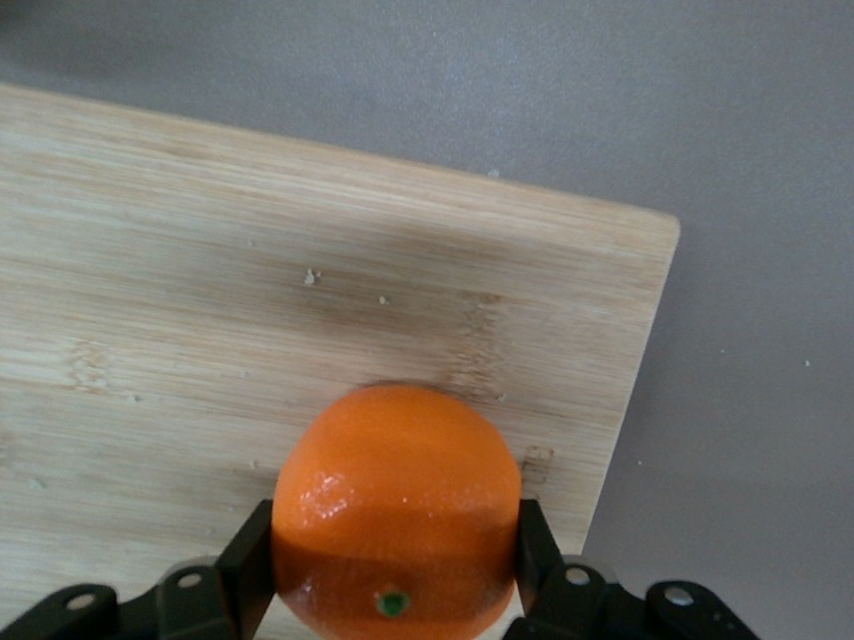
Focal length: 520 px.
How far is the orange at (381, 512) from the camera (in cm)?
13.6
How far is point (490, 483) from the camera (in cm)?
13.3
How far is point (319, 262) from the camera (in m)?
0.159
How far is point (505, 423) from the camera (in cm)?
17.5
